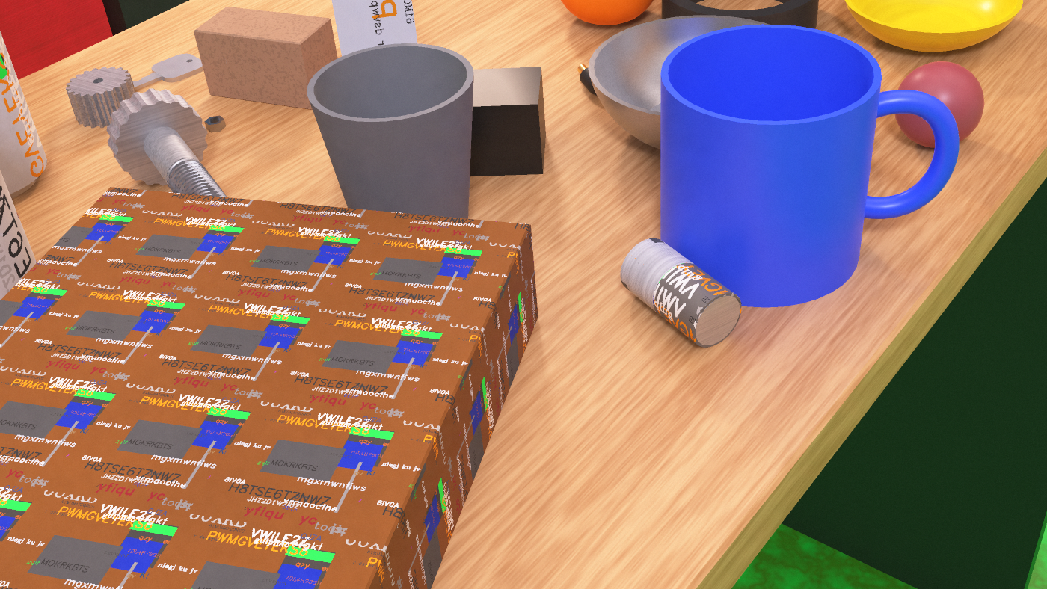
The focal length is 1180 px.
what is distance of the gear @ (99, 95) to the camera
Reply in plain English. -> In this image, the depth of the gear @ (99, 95) is roughly 26.5in.
Work out how far the nut @ (215, 123) is from the box @ (264, 54). Reply in plain English. -> distance from the nut @ (215, 123) to the box @ (264, 54) is roughly 1.9in
Please give distance of the gear @ (99, 95) from the mug @ (784, 176). Reply in plain English. -> The gear @ (99, 95) and the mug @ (784, 176) are 16.0in apart.
Does the camera see the nut @ (215, 123) from a shorter distance than the mug @ (784, 176)? -> no
Need to know the nearer one: pixel (238, 320) or the box @ (264, 54). Reply in plain English. -> In the depth comparison of pixel (238, 320) and the box @ (264, 54), the closer one is pixel (238, 320).
Which of pixel (952, 78) and pixel (473, 344) is at the front, depth-wise? Reply in plain English. -> Measured from the camera, the closer of pixel (952, 78) and pixel (473, 344) is pixel (473, 344).
Tell me the depth offset from pixel (396, 572) to pixel (1, 279). Reply in plain English. -> The depth gap between pixel (396, 572) and the farther pixel (1, 279) is 6.1in.
